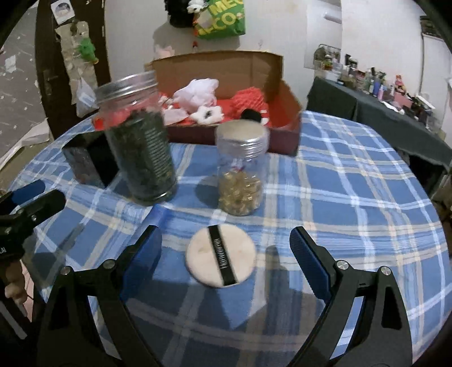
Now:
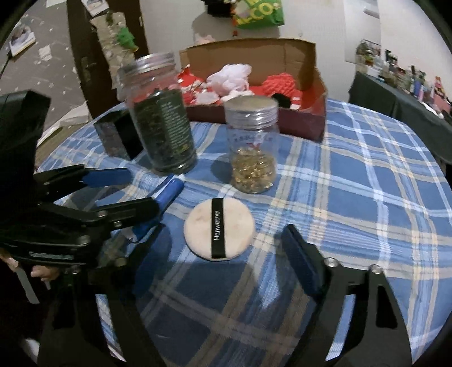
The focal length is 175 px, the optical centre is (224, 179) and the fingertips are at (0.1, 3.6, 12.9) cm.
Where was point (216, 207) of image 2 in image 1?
[214, 235]
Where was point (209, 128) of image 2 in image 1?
[184, 149]
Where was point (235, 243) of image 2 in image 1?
[243, 268]
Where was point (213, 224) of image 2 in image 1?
[216, 253]
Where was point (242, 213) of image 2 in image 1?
[241, 237]
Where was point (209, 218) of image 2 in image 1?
[210, 247]
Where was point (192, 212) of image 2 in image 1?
[191, 243]
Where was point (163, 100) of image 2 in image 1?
[146, 126]
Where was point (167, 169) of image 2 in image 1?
[151, 198]
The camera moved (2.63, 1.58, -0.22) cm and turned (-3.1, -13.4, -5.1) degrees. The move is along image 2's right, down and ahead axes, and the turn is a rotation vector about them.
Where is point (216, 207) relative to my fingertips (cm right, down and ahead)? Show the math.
Match in image 1: (214, 235)
Lens distortion: small
With the camera's turn undone = (214, 235) rotated by (3.1, 13.4, 5.1) degrees = (251, 226)
Shift in x = 251 - 216 = 35 px
Pixels from centre = 251 - 224 = 27 px
Depth = (focal length * move right - pixels from centre * move ahead) / shift = (175 * 2.63 - 27 * (-0.22)) / 35 = (460.25 - (-5.94)) / 35 = 466.19 / 35 = 13.3 cm
Right of the camera = (x - centre x) * depth / focal length = (216 - 224) * 13.3 / 175 = -0.6 cm
Down from the camera = (y - centre y) * depth / focal length = (207 - 179) * 13.3 / 175 = 2.1 cm
Offset = (right, down, depth) - fingertips = (-0.6, 2.1, 13.3) - (0.1, 3.6, 12.9) = (-0.7, -1.5, 0.4) cm
Is that point where the fingertips would close? maybe
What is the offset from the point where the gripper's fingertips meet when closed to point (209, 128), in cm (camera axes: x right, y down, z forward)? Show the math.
Match in image 1: (184, 149)
Lens distortion: small
With the camera's turn undone = (184, 149) rotated by (3.1, 13.4, 5.1) degrees = (229, 138)
Shift in x = 229 - 209 = 20 px
Pixels from centre = 229 - 224 = 5 px
Depth = (focal length * move right - pixels from centre * move ahead) / shift = (175 * 2.63 - 5 * (-0.22)) / 20 = (460.25 - (-1.1)) / 20 = 461.35 / 20 = 23.1 cm
Right of the camera: about -2.1 cm
Down from the camera: about -7.1 cm
Offset = (right, down, depth) - fingertips = (-2.1, -7.1, 23.1) - (0.1, 3.6, 12.9) = (-2.2, -10.7, 10.2) cm
Is that point where the fingertips would close? no
